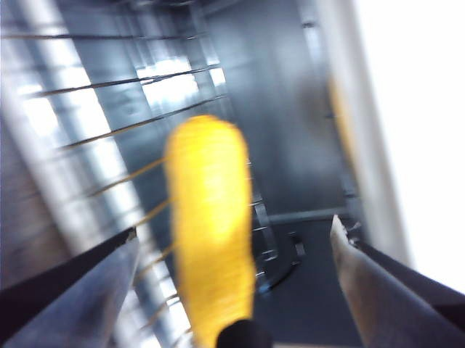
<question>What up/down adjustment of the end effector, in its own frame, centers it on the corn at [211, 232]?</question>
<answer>down: 1.1 in</answer>
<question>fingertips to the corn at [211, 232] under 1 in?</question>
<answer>no</answer>
